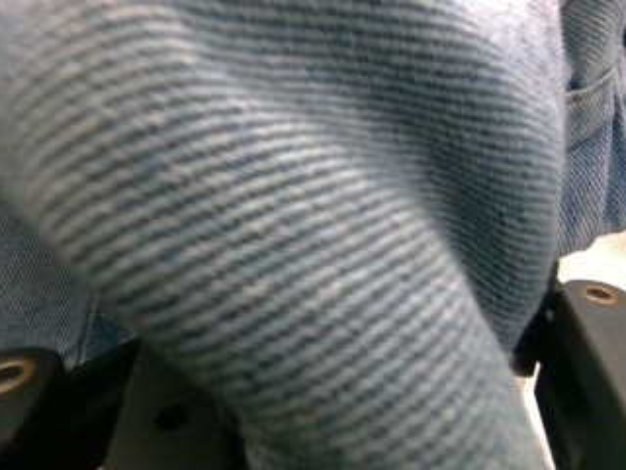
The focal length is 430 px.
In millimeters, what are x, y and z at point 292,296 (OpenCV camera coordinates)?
(-2, 7, 45)

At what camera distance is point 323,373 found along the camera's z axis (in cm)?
4.6

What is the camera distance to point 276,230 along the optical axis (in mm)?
46

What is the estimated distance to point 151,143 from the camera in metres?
0.045

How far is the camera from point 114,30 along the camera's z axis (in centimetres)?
4.5

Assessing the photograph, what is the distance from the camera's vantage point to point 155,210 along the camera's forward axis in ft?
0.147

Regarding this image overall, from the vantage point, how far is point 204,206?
0.148 feet

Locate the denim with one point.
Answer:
(272,196)

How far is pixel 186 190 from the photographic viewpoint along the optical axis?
0.147 feet

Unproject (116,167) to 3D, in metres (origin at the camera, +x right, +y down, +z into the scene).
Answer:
(-0.020, -0.007, 0.045)

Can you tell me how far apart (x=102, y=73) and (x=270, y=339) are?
0.033 m

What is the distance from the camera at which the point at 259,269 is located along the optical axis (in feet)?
0.148
